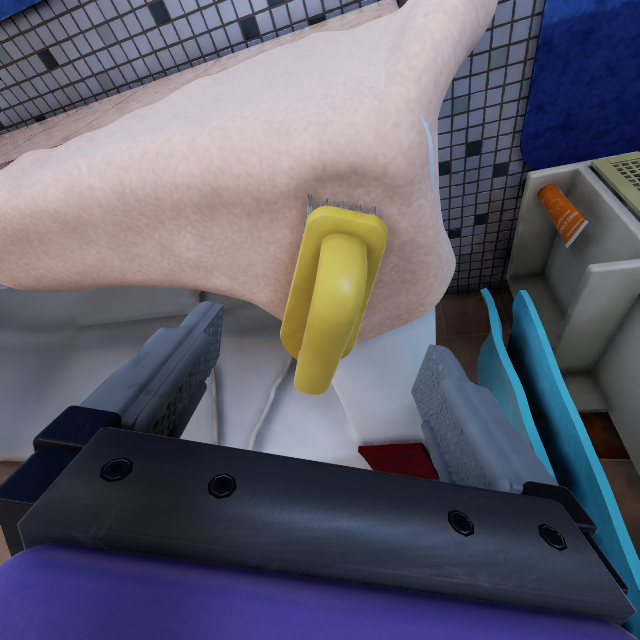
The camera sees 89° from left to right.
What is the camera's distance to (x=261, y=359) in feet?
2.759

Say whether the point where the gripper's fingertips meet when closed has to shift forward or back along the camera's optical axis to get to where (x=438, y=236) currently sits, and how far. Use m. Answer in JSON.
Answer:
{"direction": "forward", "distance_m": 0.076}

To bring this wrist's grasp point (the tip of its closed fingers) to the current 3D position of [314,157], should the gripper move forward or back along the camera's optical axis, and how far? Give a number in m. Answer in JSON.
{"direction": "forward", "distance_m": 0.034}

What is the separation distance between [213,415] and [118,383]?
74.0cm

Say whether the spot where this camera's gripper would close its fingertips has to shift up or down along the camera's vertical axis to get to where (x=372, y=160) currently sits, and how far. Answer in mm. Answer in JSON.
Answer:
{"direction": "up", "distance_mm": 105}

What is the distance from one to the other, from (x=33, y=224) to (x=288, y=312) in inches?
8.27

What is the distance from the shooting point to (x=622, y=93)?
1.808 feet

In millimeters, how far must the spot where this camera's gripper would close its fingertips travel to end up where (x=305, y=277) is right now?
74

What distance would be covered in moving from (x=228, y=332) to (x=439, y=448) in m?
0.868

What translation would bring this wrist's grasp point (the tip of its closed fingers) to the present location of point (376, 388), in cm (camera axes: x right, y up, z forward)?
(6.9, -7.1, 25.0)

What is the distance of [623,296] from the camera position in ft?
1.507

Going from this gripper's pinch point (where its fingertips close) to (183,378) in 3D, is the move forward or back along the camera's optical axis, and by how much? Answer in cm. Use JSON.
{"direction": "back", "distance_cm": 5.5}

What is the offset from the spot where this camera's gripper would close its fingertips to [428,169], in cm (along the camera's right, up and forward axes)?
(6.5, 10.6, 4.4)

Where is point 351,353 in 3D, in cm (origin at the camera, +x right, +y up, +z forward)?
(3.4, -3.6, 35.0)

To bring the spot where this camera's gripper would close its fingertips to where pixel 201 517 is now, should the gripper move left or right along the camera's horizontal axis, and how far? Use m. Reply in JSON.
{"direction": "left", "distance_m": 0.020}

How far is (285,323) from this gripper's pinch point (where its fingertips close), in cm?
10.5

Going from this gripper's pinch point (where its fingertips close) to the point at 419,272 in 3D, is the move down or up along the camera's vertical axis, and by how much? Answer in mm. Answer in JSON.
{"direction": "up", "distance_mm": 50}

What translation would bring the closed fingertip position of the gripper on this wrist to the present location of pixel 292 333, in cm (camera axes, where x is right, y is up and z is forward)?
(-2.4, 0.3, 10.8)

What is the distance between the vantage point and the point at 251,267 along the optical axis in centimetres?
26.2

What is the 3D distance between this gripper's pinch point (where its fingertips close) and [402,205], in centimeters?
11.4
